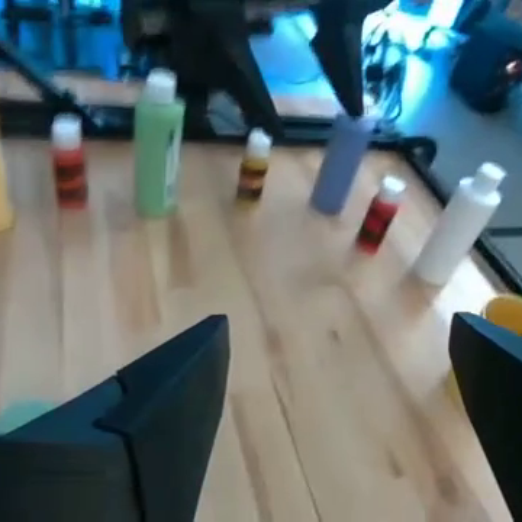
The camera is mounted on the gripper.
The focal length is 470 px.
Hit the green bottle near (158, 109) sideways toward the farthest side edge of the frame. Which way is that, left or right?
Answer: Right
Which side edge of the image, left or right, would the green bottle near (158, 109) reach if pushed sideways along the longest route out?
Answer: Right
